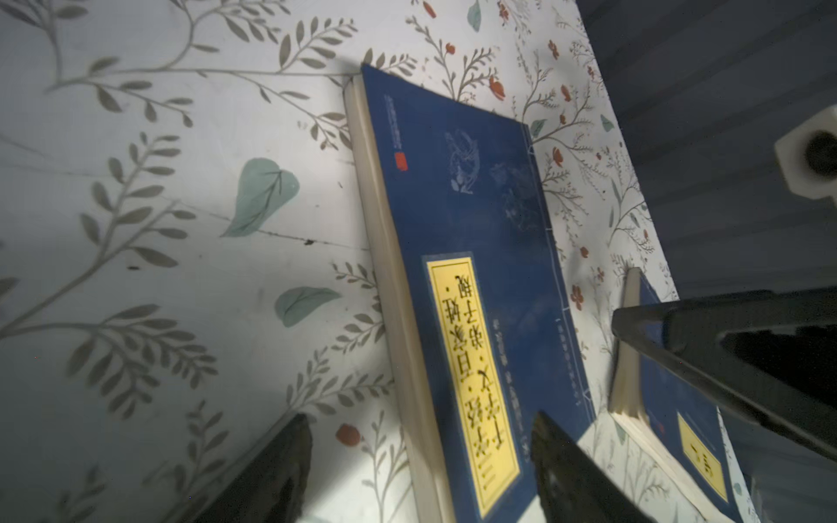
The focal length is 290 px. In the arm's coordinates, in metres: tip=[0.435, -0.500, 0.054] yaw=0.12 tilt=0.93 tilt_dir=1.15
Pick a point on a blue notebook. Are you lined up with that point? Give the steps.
Blue notebook: at (469, 213)
Where the gripper would land if lowered vertically: (377, 417)
Offset right in the image ≈ 0.039 m
Offset up in the image ≈ 0.085 m
Image right, in the arm's axes = (cos(yaw), sin(yaw)) = (cos(0.12), sin(0.12)) = (0.993, 0.120)
Image up, in the arm's axes = (-sin(yaw), cos(yaw)) = (-0.120, 0.993)
Move = offset right × image right + offset up × image up = 0.039 × (0.993, 0.120) + 0.085 × (-0.120, 0.993) = (0.029, 0.089) m
Target = tip + move = (0.435, -0.500) + (0.029, 0.089) = (0.464, -0.411) m
Distance to move = √(0.029² + 0.089²) = 0.094 m
Lined up (within 0.02 m)? 0.094 ≥ 0.02, so no
